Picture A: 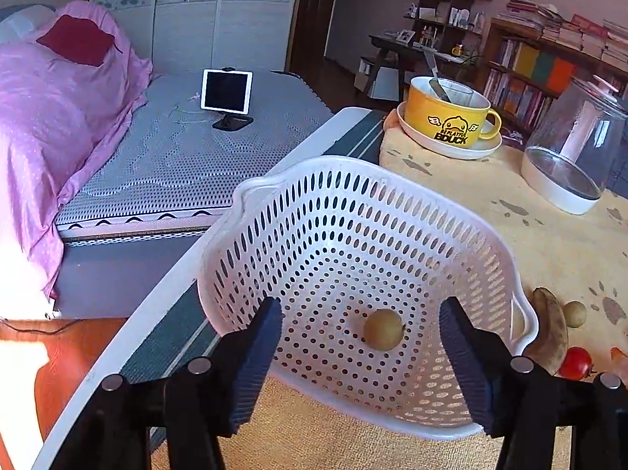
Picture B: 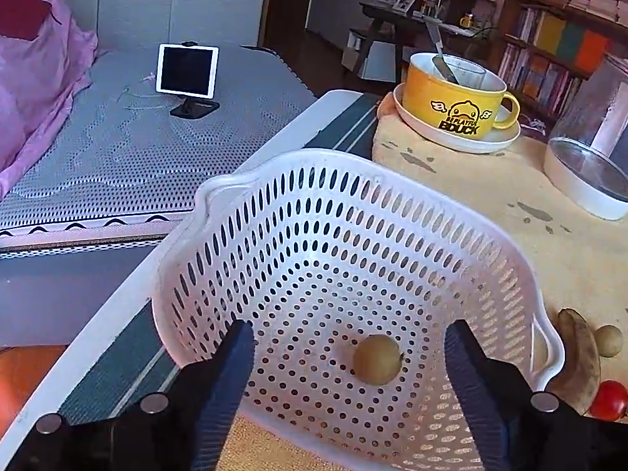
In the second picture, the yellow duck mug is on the right.
